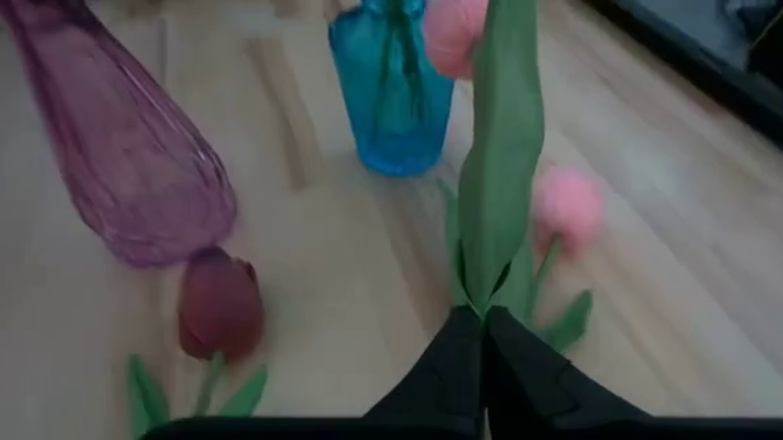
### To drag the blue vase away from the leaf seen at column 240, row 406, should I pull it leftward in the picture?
No.

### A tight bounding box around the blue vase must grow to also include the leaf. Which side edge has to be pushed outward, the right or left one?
Left.

